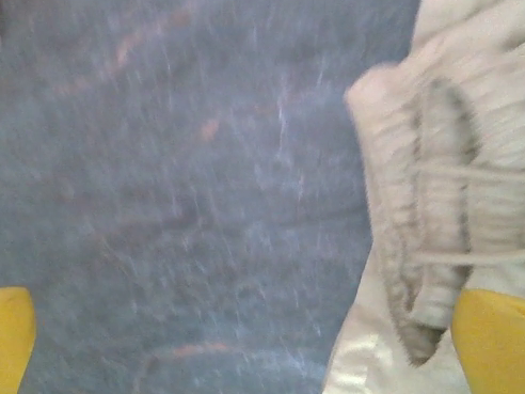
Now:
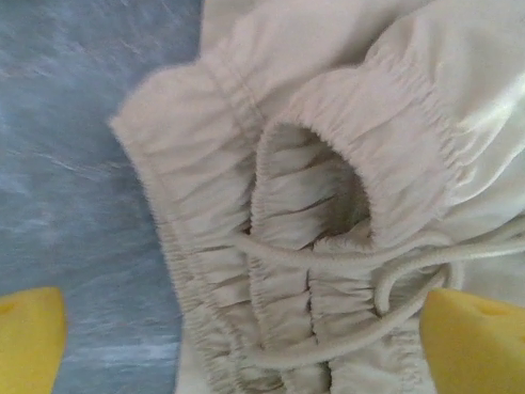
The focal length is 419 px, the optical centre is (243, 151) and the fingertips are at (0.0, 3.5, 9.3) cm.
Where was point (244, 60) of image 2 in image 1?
[427, 62]
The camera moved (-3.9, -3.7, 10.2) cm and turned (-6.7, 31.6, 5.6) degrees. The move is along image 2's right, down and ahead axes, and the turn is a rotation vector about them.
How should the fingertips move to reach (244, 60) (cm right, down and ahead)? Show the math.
Same point in image 1: (427, 62)
Lens distortion: small
Corrected for the turn = (427, 62) rotated by (6.7, -31.6, -5.6) degrees = (175, 11)
Shift in x = 175 - 244 = -69 px
Pixels from centre = 175 - 243 = -68 px
Depth = (focal length * move right - pixels from centre * move ahead) / shift = (419 * (-3.9) - (-68) * 10.2) / (-69) = (-1634.1 - (-693.6)) / (-69) = -940.5 / (-69) = 13.6 cm
Right of the camera = (x - centre x) * depth / focal length = (244 - 243) * 13.6 / 419 = 0.0 cm
Down from the camera = (y - centre y) * depth / focal length = (60 - 151) * 13.6 / 419 = -3.0 cm
From the fingertips = (right, down, depth) - fingertips = (0.0, -3.0, 13.6) - (0.0, 3.5, 9.3) = (0.0, -6.5, 4.3) cm
Between the fingers? no
